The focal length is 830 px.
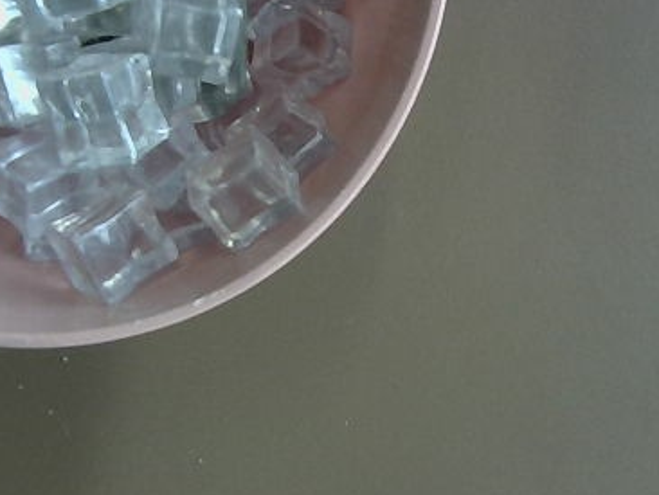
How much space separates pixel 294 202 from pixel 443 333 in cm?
11.1

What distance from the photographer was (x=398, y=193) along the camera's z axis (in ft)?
0.98

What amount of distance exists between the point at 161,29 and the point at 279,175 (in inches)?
1.88

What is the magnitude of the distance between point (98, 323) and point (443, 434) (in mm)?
154

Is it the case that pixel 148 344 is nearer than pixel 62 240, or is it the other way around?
pixel 62 240

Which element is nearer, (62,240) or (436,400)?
(62,240)

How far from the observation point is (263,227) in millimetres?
222

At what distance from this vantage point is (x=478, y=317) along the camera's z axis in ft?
1.01

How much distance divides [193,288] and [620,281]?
0.559 ft

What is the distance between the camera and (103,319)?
0.21 metres

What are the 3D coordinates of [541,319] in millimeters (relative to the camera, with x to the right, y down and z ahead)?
(78, 27, 308)

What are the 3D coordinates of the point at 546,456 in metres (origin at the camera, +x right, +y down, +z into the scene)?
(0.082, 0.079, 0.316)

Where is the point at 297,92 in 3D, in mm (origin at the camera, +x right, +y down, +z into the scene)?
(-9, -45, 243)

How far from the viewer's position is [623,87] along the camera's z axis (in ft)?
0.97

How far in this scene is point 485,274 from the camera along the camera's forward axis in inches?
12.00

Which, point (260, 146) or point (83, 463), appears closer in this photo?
point (260, 146)

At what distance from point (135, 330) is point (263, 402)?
0.11 metres

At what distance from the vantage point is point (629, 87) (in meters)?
0.30

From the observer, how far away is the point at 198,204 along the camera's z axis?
226 millimetres

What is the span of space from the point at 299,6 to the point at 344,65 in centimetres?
2.2

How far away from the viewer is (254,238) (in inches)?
8.78
